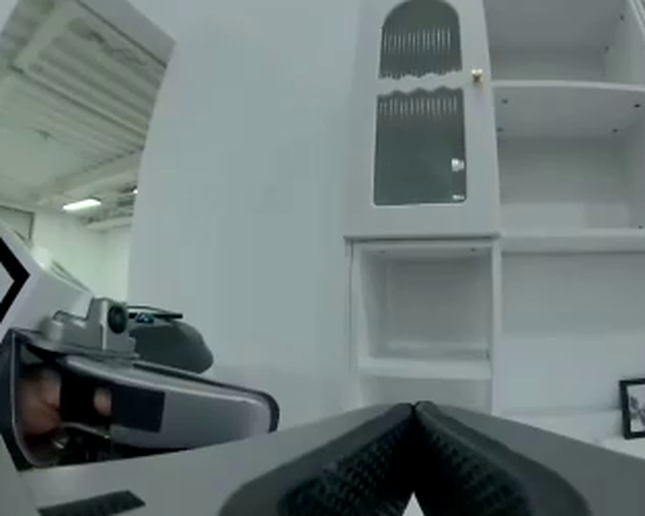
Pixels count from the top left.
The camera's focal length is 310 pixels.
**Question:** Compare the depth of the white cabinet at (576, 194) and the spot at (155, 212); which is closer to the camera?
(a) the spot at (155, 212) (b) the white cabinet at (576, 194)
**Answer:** (b) the white cabinet at (576, 194)

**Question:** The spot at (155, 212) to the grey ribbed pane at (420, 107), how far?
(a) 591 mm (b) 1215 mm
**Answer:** (b) 1215 mm

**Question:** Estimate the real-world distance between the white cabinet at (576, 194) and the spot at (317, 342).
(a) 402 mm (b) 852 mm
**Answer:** (b) 852 mm

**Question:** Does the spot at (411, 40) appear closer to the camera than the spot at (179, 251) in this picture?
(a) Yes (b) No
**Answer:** (a) Yes

